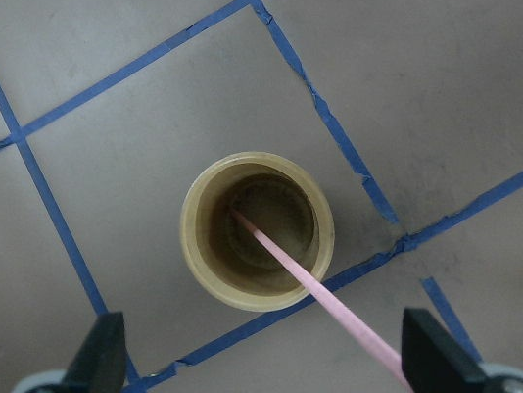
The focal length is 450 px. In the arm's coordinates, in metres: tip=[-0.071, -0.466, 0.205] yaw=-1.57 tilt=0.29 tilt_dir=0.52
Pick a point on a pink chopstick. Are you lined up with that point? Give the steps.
Pink chopstick: at (367, 338)
Going straight down, the gripper lands at: (273, 292)
Offset right in the image ≈ 0.040 m
Offset up in the image ≈ -0.010 m
Image right, in the arm's axes = (cos(yaw), sin(yaw)) = (cos(-1.57), sin(-1.57)) = (0.001, -1.000)
Image up, in the arm's axes = (-sin(yaw), cos(yaw)) = (1.000, 0.001)
Move = offset right × image right + offset up × image up = 0.040 × (0.001, -1.000) + (-0.010) × (1.000, 0.001) = (-0.010, -0.040) m
Target = tip + move = (-0.071, -0.466) + (-0.010, -0.040) = (-0.081, -0.506) m
Distance to move = √((-0.010)² + (-0.040)²) = 0.041 m
Lined up (within 0.02 m)? 0.041 ≥ 0.02, so no
